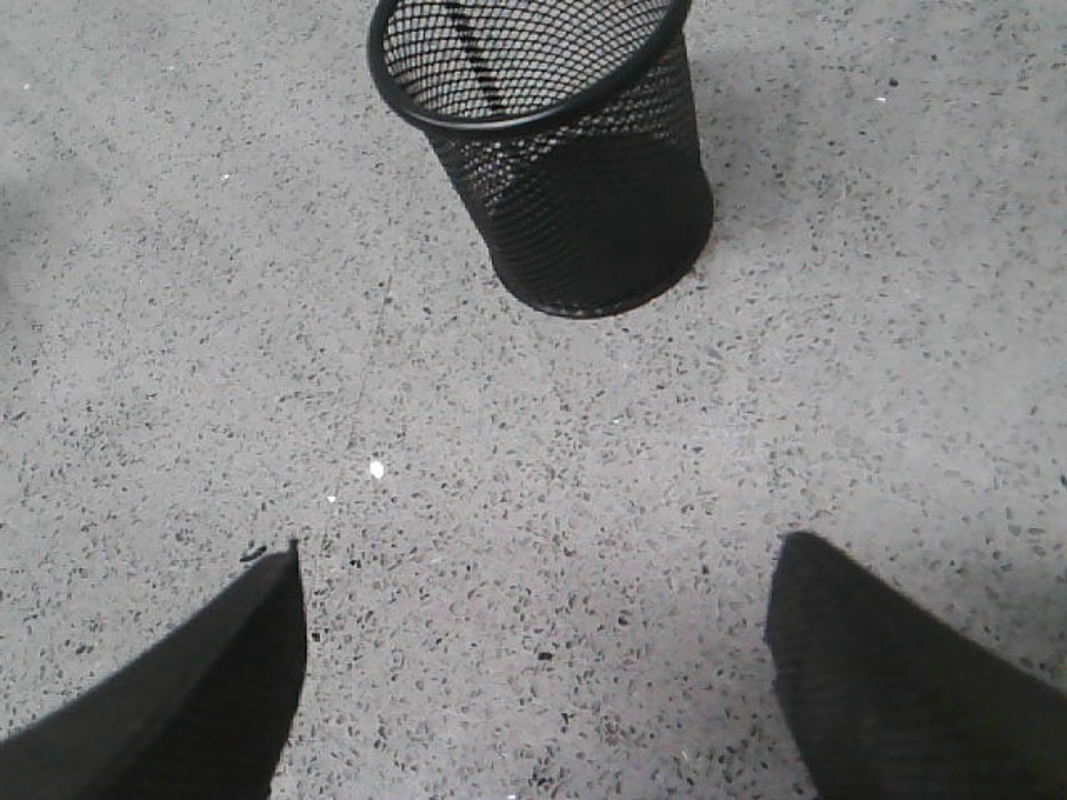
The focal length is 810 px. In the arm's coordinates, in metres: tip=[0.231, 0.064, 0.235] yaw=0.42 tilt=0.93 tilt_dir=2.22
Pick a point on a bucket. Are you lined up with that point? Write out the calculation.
Bucket: pixel (561, 150)
Where the gripper would land, going straight down: (680, 719)
Offset right in the picture: about -0.002 m
Offset up in the picture: about 0.126 m
Picture right, in the arm's axes = (cos(yaw), sin(yaw)) = (cos(0.42), sin(0.42)) = (0.913, 0.408)
Picture up, in the arm's axes = (-sin(yaw), cos(yaw)) = (-0.408, 0.913)
Move = offset right * picture right + offset up * picture up = -0.002 * (0.913, 0.408) + 0.126 * (-0.408, 0.913) = (-0.053, 0.114) m
New position = tip + move = (0.231, 0.064) + (-0.053, 0.114) = (0.178, 0.178) m
Length of the move = sqrt((-0.053)^2 + 0.114^2) = 0.126 m
Lined up (within 0.02 m)? 0.126 >= 0.02, so no
